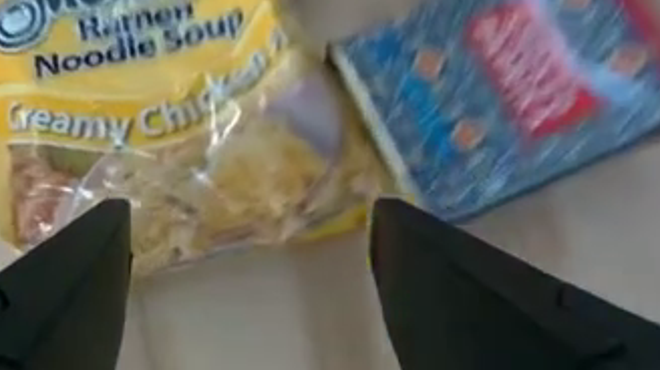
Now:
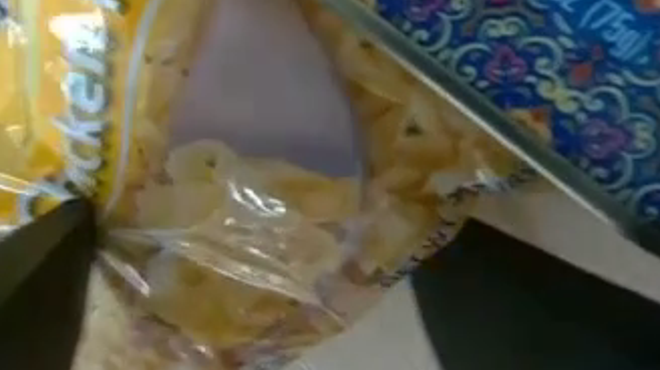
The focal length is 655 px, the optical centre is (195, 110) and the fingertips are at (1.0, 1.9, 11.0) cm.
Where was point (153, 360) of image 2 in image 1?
[171, 221]
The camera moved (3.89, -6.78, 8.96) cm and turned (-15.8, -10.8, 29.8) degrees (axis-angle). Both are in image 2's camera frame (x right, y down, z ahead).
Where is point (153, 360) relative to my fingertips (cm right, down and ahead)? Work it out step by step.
In image 1: (171, 221)
Lens distortion: small
Without the rotation = (171, 221) rotated by (15.8, 10.8, -29.8) degrees = (303, 12)
Shift in y = 12 - 360 = -348 px
Pixels from centre = 12 - 110 = -98 px
Depth = (focal length × move down - pixels from centre × move ahead) / shift = (655 × (-6.78) - (-98) × 8.96) / (-348) = (-4440.9 - (-878.08)) / (-348) = -3562.82 / (-348) = 10.2 cm
Right of the camera = (x - centre x) × depth / focal length = (153 - 195) × 10.2 / 655 = -0.7 cm
Down from the camera = (y - centre y) × depth / focal length = (360 - 110) × 10.2 / 655 = 3.9 cm
From the fingertips = (right, down, depth) - fingertips = (-0.7, 3.9, 10.2) - (1.0, 1.9, 11.0) = (-1.7, 2.0, -0.8) cm
Between the fingers? maybe
